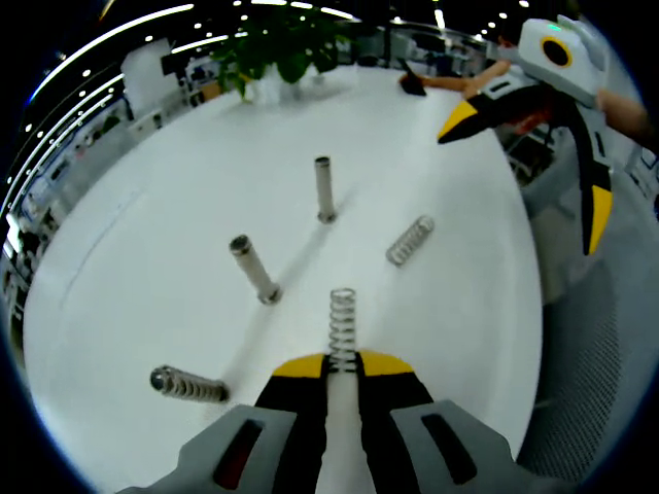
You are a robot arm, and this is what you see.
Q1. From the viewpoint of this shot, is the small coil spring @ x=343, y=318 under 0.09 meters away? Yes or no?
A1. No

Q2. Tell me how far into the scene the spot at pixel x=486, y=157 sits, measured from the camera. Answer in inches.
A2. It's roughly 10.9 inches from the lens.

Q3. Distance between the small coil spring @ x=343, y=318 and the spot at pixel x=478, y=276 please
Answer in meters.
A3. roughly 0.114 meters

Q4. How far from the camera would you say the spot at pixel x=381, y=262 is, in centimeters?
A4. It's about 16.2 centimeters away.

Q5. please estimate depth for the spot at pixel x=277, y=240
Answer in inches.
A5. That's 7.0 inches.

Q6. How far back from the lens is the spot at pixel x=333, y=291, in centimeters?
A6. Close to 14.9 centimeters.

